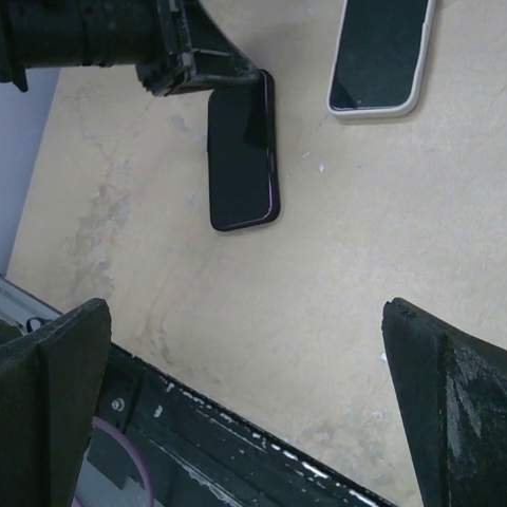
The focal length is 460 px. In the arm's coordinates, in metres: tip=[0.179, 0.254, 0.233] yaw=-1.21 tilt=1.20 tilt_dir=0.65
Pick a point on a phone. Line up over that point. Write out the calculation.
Phone: pixel (241, 145)
Going straight down, the gripper lands at: (434, 335)
Offset right in the image: about -0.158 m
Offset up in the image: about 0.182 m
Image right, in the arm's axes = (cos(yaw), sin(yaw)) = (cos(-1.21), sin(-1.21)) = (0.353, -0.936)
Image up, in the arm's axes = (-sin(yaw), cos(yaw)) = (0.936, 0.353)
Move = offset right * image right + offset up * image up = -0.158 * (0.353, -0.936) + 0.182 * (0.936, 0.353) = (0.115, 0.212) m
Goal = tip + move = (0.179, 0.254) + (0.115, 0.212) = (0.294, 0.466) m
Length of the move = sqrt(0.115^2 + 0.212^2) = 0.241 m
Lined up already (within 0.02 m)? 0.241 >= 0.02, so no
